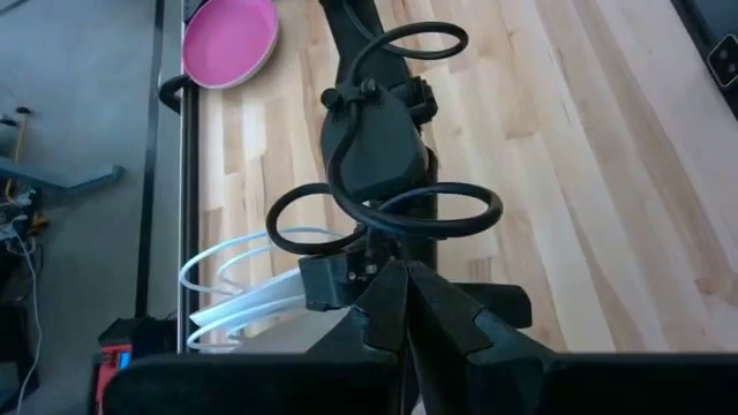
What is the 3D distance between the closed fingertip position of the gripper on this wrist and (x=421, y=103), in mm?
210

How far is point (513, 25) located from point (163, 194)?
184.4 cm

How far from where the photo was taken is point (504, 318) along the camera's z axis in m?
0.221

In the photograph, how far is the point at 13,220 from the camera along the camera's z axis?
6.647 ft

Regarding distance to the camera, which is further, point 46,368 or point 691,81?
point 46,368

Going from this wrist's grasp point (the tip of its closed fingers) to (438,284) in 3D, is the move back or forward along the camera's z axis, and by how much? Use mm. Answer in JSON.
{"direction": "back", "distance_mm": 23}

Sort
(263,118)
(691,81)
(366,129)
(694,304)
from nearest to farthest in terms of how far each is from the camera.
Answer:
(366,129), (694,304), (691,81), (263,118)

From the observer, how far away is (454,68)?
0.530 metres

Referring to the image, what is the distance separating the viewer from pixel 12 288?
1.973m

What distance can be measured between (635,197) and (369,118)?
351 mm

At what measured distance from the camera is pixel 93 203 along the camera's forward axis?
200.8 cm

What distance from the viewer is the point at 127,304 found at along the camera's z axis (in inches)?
69.14

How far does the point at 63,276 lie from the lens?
1936 mm

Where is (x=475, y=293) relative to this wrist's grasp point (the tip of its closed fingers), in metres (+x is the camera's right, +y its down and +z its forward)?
(0.050, 0.029, 0.108)

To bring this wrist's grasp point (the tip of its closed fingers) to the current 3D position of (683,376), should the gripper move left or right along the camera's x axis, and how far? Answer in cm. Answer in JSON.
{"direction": "right", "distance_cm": 2.0}

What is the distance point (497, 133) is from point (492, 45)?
135 mm

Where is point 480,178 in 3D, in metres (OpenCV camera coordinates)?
(0.138, -0.042, 0.477)

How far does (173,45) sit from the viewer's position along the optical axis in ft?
7.052

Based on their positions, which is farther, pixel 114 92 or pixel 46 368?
pixel 114 92

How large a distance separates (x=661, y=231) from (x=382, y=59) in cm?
34.7

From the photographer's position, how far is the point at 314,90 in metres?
0.604

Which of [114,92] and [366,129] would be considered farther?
[114,92]

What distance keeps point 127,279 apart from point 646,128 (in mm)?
2079

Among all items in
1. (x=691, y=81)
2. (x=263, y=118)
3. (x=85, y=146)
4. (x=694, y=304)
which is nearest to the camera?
(x=694, y=304)

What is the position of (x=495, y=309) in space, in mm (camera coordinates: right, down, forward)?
(71, 57, 217)

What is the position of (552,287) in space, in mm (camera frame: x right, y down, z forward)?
(202, 86, 415)

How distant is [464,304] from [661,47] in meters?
0.540
